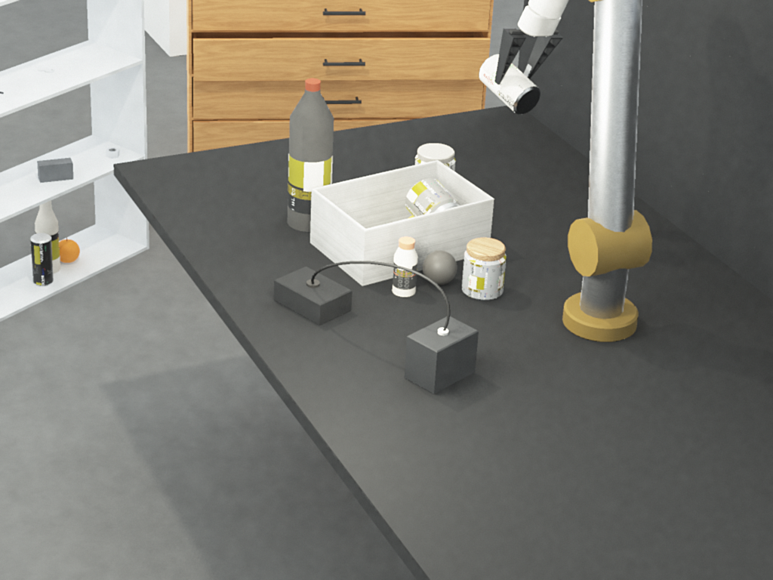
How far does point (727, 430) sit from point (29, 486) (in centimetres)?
158.8

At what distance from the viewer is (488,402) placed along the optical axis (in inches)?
115.38

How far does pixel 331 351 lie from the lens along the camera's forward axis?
3052 millimetres

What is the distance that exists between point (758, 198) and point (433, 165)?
66.1cm

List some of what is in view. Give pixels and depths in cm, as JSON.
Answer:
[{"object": "jar", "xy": [484, 269], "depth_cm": 320.1}, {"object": "bottle", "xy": [408, 260], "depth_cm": 320.2}]

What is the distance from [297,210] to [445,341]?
630 millimetres

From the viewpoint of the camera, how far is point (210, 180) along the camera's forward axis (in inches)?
143.26

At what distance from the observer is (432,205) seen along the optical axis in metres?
3.343

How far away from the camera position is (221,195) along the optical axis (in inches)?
140.75

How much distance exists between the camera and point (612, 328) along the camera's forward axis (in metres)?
3.112

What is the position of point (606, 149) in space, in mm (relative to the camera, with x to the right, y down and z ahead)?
(389, -247, 2998)

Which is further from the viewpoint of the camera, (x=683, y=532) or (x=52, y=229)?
(x=52, y=229)

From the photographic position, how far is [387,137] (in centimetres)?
387.9

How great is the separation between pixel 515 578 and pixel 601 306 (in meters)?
0.751

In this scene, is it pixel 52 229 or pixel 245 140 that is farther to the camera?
pixel 245 140

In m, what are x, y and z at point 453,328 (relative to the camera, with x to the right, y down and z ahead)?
(0.117, 0.067, 2.973)

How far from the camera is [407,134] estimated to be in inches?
153.37

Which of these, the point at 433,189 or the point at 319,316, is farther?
the point at 433,189
